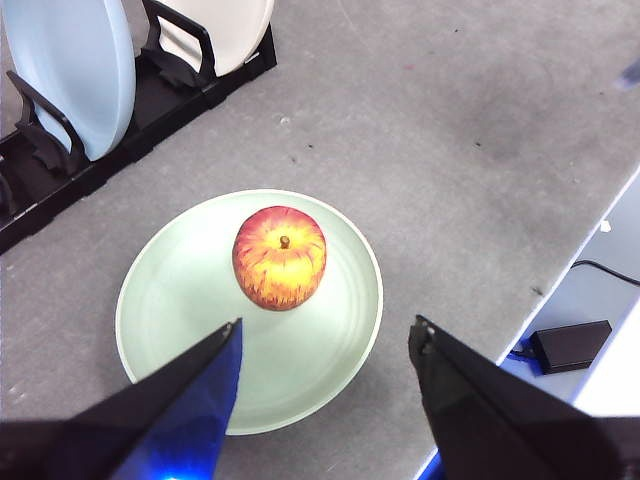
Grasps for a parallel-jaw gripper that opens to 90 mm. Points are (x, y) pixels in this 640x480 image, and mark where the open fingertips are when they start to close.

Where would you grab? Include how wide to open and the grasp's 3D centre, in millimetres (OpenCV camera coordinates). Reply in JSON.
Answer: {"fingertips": [[223, 277], [338, 248]], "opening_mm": 90, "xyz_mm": [-35, 17, 346]}

